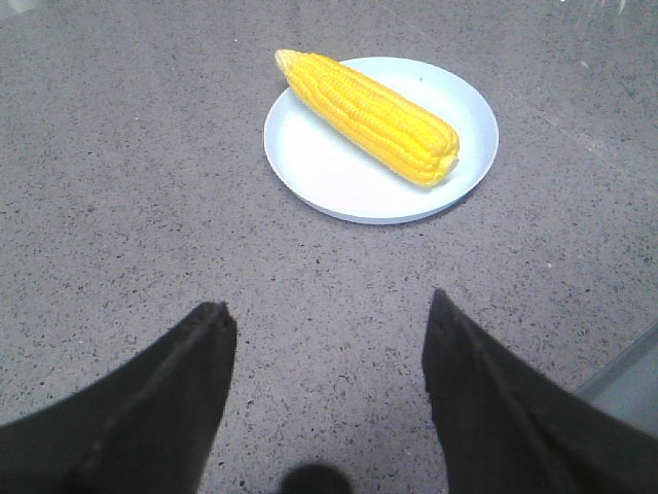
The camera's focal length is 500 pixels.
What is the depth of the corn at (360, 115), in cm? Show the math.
Real span ≈ 4.6 cm
Edge pixels: (347, 137), (380, 85)
Apparent span = √((380 - 347)² + (137 - 85)²) = 62 px
Depth = focal length × real span / apparent span = 500 × 4.6 / 62 = 37.1 cm
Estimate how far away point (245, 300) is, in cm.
33.5
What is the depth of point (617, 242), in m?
0.349
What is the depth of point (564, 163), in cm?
39.6
